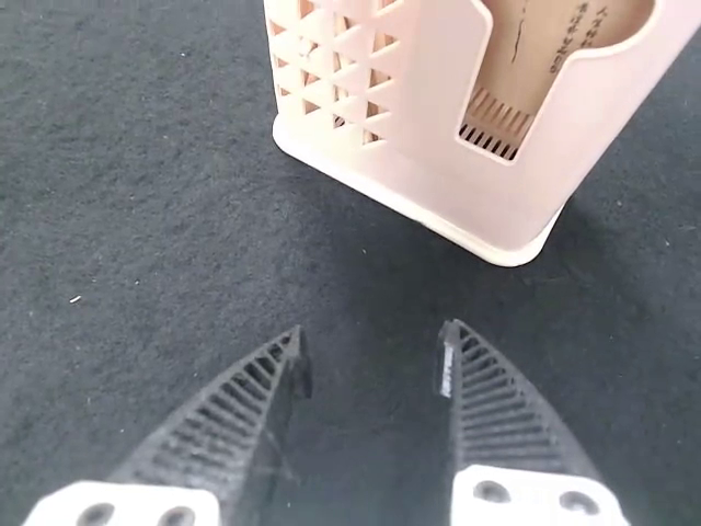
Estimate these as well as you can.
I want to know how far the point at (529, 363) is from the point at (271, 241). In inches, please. About 4.7 inches, straight-line.
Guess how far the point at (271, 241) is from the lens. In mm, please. Depth: 213 millimetres.
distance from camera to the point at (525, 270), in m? 0.218 metres, roughly.
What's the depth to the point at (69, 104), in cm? 23.2 centimetres from the camera.
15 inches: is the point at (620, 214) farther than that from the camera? no
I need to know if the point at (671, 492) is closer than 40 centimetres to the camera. yes
